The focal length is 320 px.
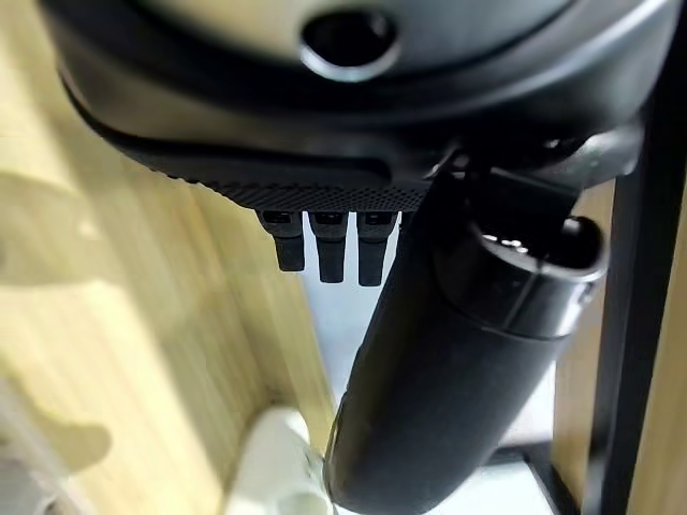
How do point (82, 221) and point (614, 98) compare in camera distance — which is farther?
point (82, 221)

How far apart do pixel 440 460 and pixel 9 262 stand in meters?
0.18

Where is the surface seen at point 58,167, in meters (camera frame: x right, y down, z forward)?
(-0.145, -0.050, 0.155)

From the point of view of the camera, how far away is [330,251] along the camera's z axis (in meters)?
0.16

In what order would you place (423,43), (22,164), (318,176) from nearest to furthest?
(423,43)
(318,176)
(22,164)

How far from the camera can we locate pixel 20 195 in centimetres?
13.8

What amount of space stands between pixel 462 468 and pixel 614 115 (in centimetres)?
7.3

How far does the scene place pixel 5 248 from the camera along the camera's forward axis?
13.2 centimetres

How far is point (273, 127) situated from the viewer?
4.8cm

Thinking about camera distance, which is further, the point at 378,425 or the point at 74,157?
the point at 74,157

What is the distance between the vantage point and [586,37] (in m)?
0.04

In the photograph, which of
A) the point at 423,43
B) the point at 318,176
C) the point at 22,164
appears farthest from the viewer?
the point at 22,164

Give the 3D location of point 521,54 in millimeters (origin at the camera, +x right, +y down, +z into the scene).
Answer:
(19, -26, 39)

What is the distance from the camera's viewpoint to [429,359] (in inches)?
2.31

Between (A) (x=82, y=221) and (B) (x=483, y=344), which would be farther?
(A) (x=82, y=221)

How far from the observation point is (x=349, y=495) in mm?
87

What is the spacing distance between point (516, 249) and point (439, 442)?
0.04 metres

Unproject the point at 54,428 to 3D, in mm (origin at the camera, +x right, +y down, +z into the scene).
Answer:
(-138, 71, 144)

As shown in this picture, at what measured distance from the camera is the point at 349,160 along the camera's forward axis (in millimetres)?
54

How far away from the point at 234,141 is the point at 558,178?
0.05 m

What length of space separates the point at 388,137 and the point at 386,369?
0.141 feet

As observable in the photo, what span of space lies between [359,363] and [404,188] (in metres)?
0.04

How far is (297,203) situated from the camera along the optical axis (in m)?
0.09
